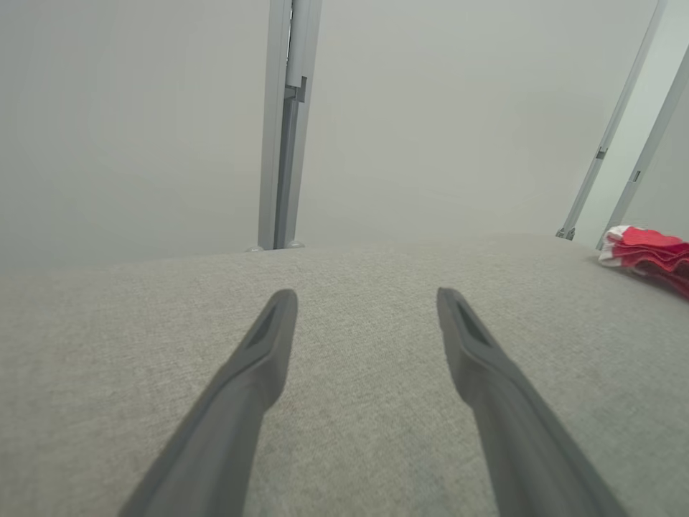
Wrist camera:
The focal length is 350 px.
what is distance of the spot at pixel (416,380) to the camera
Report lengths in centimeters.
About 16.0 centimeters from the camera.
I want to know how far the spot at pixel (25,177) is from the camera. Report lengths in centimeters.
40.1 centimeters, roughly.
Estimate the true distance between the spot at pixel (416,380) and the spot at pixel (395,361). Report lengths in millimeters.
I'd say 15 millimeters.
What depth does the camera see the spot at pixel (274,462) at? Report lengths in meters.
Approximately 0.117 meters.
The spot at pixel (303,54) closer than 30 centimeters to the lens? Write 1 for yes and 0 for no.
0
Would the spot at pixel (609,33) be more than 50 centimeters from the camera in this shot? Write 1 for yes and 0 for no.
1
